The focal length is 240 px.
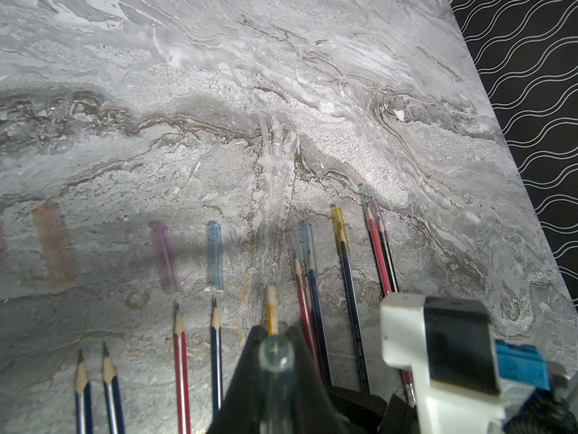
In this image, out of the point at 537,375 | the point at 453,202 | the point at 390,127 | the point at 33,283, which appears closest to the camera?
the point at 537,375

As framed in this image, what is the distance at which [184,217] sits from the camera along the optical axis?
183 mm

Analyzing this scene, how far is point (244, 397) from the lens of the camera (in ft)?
0.208

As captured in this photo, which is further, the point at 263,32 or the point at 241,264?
the point at 263,32

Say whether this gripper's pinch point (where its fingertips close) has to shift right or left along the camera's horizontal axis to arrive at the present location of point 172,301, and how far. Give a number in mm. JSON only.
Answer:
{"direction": "left", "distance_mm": 77}

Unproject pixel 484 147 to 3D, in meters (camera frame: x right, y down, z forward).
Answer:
(0.338, -0.113, 0.431)

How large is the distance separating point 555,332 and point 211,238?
520 millimetres

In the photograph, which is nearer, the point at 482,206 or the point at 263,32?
the point at 263,32

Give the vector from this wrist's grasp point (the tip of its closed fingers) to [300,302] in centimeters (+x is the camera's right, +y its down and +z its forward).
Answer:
(1.3, 2.1, 11.3)

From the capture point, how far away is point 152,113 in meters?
0.188

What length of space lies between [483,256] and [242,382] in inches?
15.75

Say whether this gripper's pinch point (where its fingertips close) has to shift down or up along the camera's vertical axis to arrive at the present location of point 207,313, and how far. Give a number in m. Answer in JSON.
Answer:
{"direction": "down", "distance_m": 0.019}

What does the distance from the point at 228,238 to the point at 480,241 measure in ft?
1.175

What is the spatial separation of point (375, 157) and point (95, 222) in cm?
28.3

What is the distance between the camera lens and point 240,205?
20.6cm

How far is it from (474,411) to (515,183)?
489mm

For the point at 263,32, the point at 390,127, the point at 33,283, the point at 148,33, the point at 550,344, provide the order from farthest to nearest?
the point at 550,344 > the point at 390,127 > the point at 263,32 > the point at 148,33 > the point at 33,283

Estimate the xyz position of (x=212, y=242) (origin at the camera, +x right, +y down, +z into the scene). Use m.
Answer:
(-0.061, 0.018, 0.189)

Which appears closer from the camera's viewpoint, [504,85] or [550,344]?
[550,344]

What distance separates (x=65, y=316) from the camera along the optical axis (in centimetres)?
14.1

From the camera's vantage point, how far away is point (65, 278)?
0.472 feet

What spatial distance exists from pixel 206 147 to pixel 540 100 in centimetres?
61.3

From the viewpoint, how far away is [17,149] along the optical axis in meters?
0.145

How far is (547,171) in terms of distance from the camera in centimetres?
46.7

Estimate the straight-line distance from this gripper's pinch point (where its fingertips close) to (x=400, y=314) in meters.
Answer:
0.061

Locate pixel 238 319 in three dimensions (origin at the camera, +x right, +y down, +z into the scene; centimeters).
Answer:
(-3.9, 7.2, 18.6)

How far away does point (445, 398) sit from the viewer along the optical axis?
0.115m
